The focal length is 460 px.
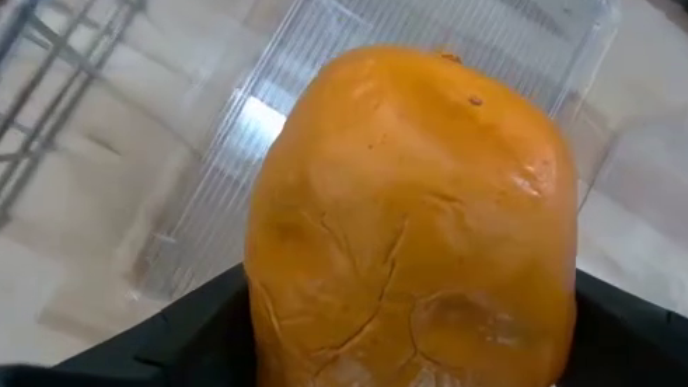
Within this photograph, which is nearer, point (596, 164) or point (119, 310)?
point (119, 310)

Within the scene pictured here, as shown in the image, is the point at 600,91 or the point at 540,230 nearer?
the point at 540,230

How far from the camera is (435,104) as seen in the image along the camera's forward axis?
2.95 inches

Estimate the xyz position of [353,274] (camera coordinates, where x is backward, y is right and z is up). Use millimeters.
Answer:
(-70, 2, -12)

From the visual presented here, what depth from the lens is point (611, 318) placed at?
0.238 ft

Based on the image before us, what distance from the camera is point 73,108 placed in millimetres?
164

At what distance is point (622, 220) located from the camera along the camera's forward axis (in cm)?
20.4

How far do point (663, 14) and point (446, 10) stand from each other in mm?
109

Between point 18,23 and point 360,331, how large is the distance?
168mm

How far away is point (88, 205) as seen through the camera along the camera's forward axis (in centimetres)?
16.5

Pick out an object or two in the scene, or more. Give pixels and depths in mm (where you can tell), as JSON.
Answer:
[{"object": "clear bin", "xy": [423, 10]}, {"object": "orange fruit", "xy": [411, 236], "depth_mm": 68}]

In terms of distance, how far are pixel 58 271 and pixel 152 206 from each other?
3.9 cm

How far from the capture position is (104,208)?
16.6 centimetres

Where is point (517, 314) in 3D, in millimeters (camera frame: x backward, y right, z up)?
(-70, 27, -19)

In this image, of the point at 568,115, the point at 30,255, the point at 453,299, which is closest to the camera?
the point at 453,299

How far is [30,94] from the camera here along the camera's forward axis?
16.1 centimetres

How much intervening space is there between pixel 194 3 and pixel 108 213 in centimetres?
8.4

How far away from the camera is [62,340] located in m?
0.163
